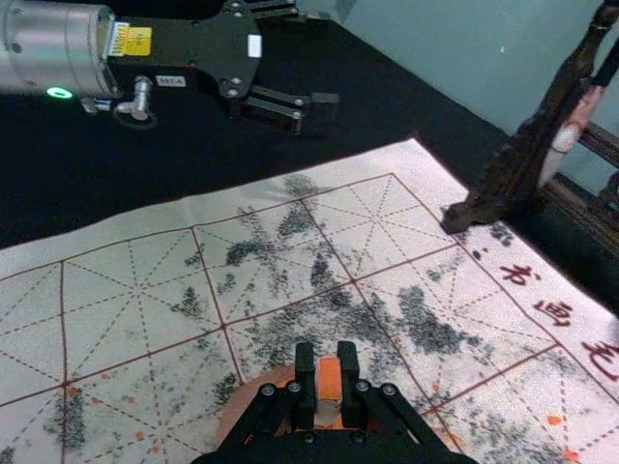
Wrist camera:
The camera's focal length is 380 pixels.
What's the depth to the small rectangular orange-ended block at (329,378)? [mm] Return JSON.
=> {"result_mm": 149}
What's the depth to the spot at pixel (288,20)? [mm] Return JSON.
=> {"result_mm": 270}
What's the depth to the spot at pixel (129,447)? [mm] Return JSON.
=> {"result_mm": 206}
What's the depth to the spot at pixel (161,121)? [mm] Return JSON.
=> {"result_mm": 424}
What's the depth to the spot at pixel (62,246)? [mm] Return JSON.
=> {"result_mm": 299}
